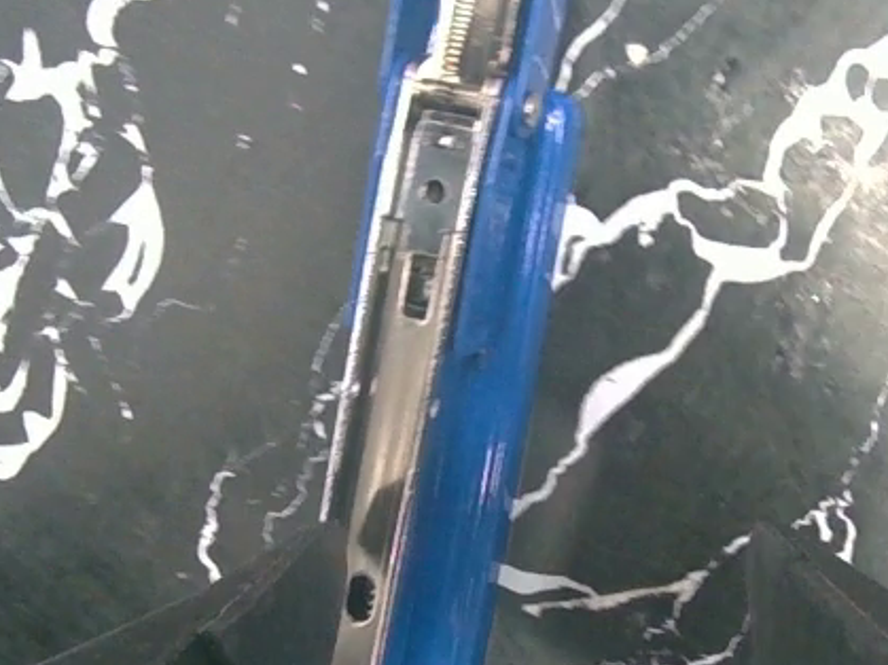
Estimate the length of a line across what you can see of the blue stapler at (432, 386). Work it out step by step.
True span ≈ 3.5 cm
Edge pixels: (344, 375), (531, 400)
Span in pixels = √((531 - 344)² + (400 - 375)²) = 189 px
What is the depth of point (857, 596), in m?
0.103
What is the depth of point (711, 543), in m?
0.174
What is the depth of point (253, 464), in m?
0.193
